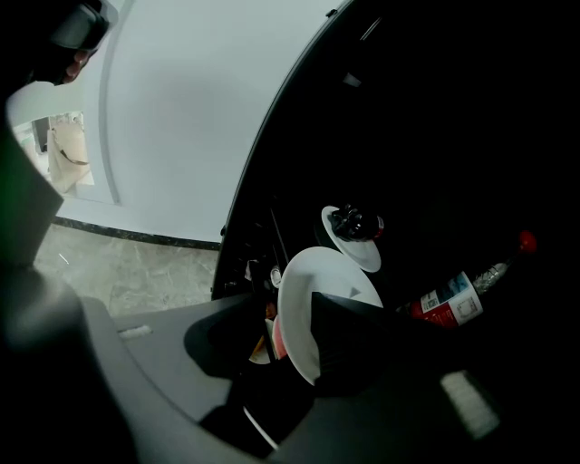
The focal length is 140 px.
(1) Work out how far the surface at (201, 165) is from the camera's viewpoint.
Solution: 402 millimetres.
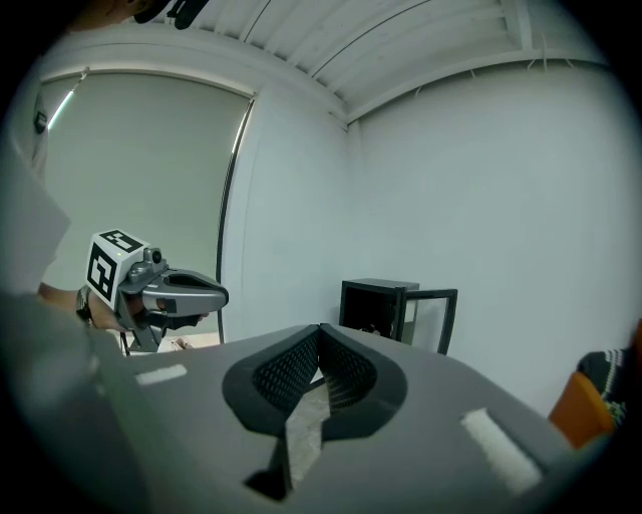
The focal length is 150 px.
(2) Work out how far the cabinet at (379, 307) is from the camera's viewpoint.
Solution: 1032 millimetres.
